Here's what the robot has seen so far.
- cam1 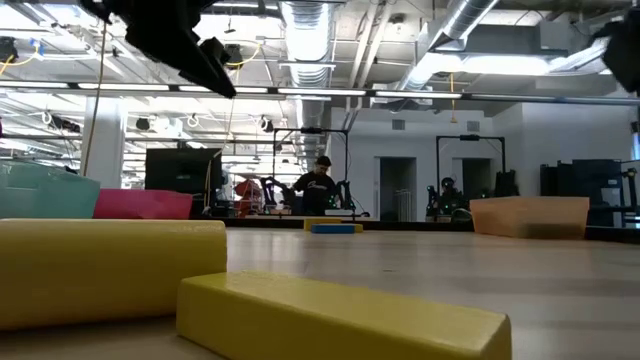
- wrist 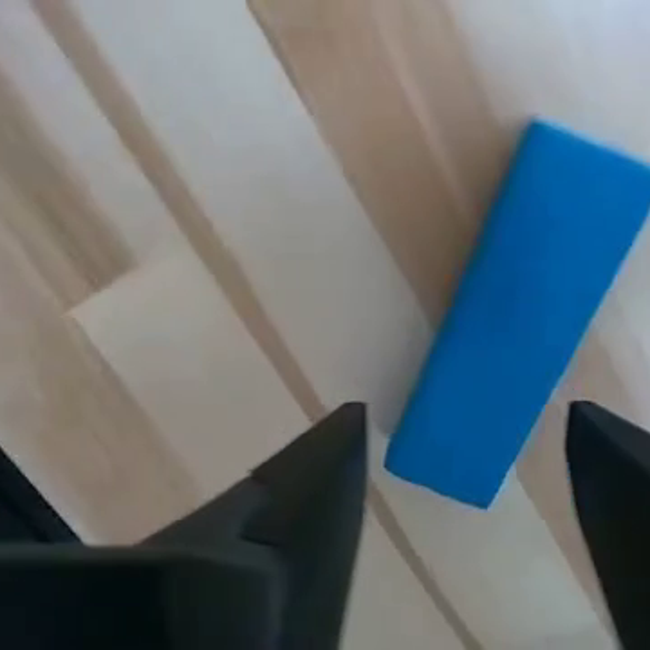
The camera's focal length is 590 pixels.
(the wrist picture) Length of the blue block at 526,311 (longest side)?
Maybe 3 inches.

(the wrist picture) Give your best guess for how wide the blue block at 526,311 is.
My estimate is 1 inch.

